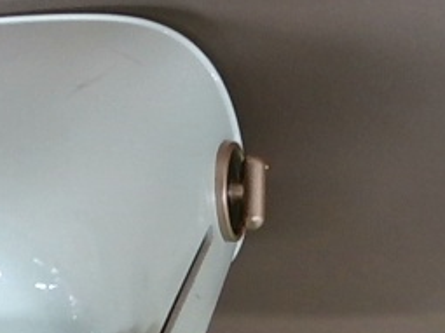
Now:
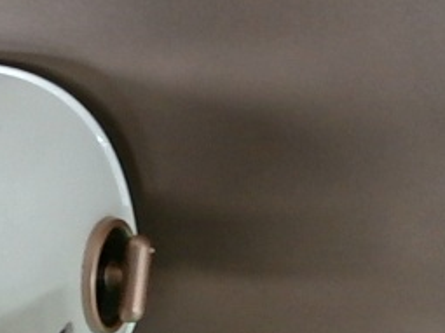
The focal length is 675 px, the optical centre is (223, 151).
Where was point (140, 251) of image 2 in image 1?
[256, 168]
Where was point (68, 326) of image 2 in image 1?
[213, 229]
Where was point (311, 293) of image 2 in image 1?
[398, 204]
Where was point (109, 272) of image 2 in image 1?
[233, 188]
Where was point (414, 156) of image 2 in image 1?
out of view
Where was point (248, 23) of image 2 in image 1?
out of view
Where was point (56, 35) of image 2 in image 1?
out of view
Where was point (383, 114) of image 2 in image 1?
out of view
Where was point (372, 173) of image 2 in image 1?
out of view
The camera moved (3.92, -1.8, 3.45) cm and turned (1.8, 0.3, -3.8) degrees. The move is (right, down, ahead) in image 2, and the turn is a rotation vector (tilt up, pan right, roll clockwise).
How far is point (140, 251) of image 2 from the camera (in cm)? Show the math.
Match in image 1: (256, 168)
Lens distortion: small
Without the rotation = (256, 168) rotated by (-1.8, -0.3, 3.8) degrees = (251, 191)
Disparity in x = 251 - 140 = 111 px
Pixels from centre = 251 - 223 = 28 px
Depth = (focal length * move right - pixels from centre * move ahead) / disparity = (675 * 3.92 - 28 * 3.45) / 111 = (2646 - 96.6) / 111 = 2549.4 / 111 = 23.0 cm
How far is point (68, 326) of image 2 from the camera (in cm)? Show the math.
Match in image 1: (213, 229)
Lens distortion: small
Without the rotation = (213, 229) rotated by (-1.8, -0.3, 3.8) degrees = (204, 250)
Disparity in x = 204 - 68 = 136 px
Pixels from centre = 204 - 223 = -19 px
Depth = (focal length * move right - pixels from centre * move ahead) / disparity = (675 * 3.92 - (-19) * 3.45) / 136 = (2646 - (-65.55)) / 136 = 2711.55 / 136 = 19.9 cm
